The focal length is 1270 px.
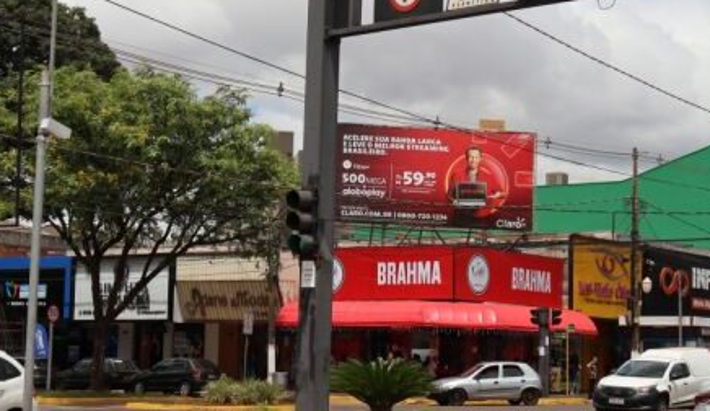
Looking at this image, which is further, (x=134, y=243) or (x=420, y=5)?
(x=134, y=243)

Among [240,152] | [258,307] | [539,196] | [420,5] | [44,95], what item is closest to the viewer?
[420,5]

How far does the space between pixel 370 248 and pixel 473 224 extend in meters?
6.48

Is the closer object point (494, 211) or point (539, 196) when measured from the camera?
point (494, 211)

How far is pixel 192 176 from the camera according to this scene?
38.0m

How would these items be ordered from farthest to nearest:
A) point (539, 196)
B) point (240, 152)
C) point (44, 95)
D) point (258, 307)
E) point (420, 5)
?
point (539, 196) > point (258, 307) > point (240, 152) > point (44, 95) > point (420, 5)

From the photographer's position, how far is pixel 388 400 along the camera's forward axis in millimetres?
18942

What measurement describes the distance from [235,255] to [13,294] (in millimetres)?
11395

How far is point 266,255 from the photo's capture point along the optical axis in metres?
41.8

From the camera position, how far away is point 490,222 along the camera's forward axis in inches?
2097

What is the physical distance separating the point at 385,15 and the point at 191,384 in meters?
29.3

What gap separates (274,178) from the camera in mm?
39558

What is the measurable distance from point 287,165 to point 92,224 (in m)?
6.38

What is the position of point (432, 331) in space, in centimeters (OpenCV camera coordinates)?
(291, 475, 4776)

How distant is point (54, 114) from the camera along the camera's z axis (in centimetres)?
3599

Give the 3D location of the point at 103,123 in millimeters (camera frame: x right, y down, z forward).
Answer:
(-7319, -2392, 36863)

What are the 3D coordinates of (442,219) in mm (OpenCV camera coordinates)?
(3636, 578, 52912)

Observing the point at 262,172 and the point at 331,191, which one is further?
the point at 262,172

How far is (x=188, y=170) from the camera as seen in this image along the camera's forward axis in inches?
1491

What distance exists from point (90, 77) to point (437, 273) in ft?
49.7

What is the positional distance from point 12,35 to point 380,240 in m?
23.4

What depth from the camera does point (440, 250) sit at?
4676 cm

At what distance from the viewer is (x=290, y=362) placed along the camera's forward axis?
52255 millimetres
